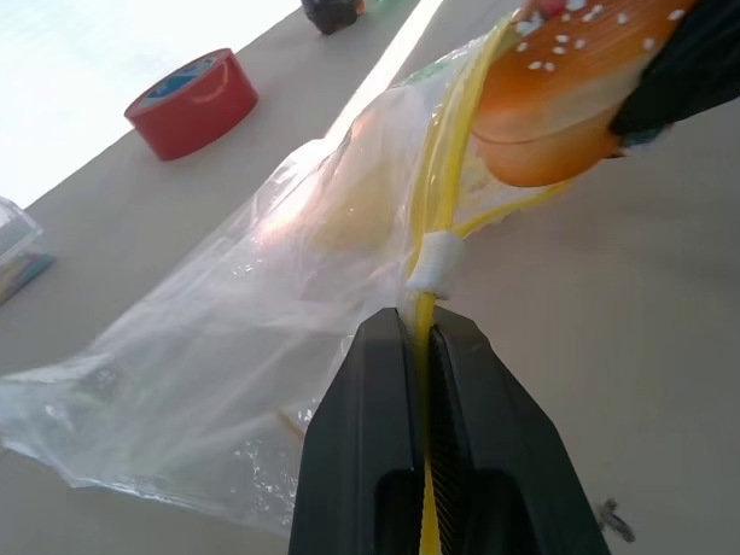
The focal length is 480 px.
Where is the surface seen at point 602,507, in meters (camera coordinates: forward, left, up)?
(0.124, -0.061, -0.060)

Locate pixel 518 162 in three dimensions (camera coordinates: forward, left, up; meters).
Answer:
(0.149, -0.046, 0.036)

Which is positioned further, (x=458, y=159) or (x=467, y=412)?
(x=458, y=159)

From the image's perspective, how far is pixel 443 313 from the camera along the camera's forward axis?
87mm

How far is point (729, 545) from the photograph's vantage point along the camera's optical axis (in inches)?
4.24

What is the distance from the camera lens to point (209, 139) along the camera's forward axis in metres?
0.489

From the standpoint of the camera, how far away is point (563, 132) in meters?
0.140

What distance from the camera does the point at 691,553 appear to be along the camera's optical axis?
110mm

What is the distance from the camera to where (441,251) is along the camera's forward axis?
0.090 meters

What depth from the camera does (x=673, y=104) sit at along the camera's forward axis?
12.9 cm

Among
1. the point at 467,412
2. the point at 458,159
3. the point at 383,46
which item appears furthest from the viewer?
the point at 383,46

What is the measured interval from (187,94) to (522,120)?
40.6cm

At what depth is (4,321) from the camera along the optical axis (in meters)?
0.387

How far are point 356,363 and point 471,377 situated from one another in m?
0.017

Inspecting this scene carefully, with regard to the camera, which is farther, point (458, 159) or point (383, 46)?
point (383, 46)

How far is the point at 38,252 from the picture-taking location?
1.377 ft

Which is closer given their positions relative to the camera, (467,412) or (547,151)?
(467,412)

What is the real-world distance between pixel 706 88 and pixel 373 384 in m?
0.123

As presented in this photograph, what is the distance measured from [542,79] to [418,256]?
0.075 meters

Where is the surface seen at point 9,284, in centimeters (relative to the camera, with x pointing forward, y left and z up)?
(41.0, 31.5, -0.6)

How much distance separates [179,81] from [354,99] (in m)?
0.217

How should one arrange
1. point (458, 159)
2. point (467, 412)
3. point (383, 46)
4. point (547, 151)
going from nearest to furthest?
point (467, 412) → point (458, 159) → point (547, 151) → point (383, 46)

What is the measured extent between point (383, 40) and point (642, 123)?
411mm
